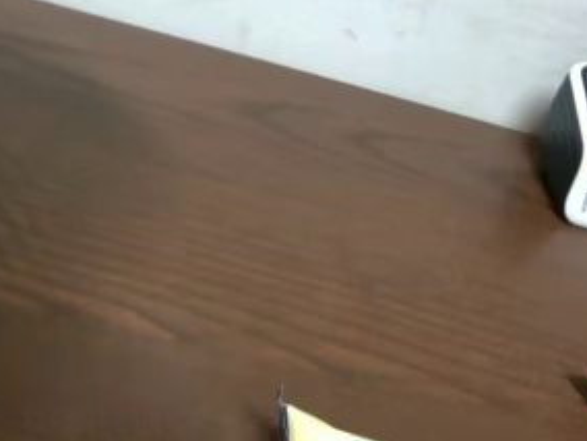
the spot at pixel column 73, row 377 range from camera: 28 cm
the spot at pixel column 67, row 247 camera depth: 34 cm
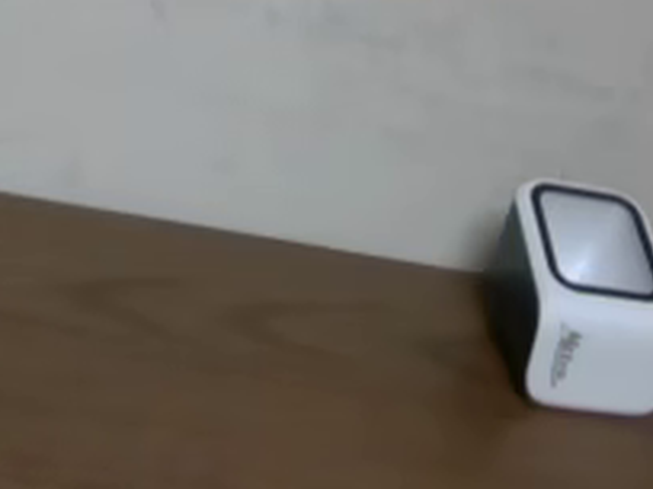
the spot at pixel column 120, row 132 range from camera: 63 cm
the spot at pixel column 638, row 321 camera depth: 56 cm
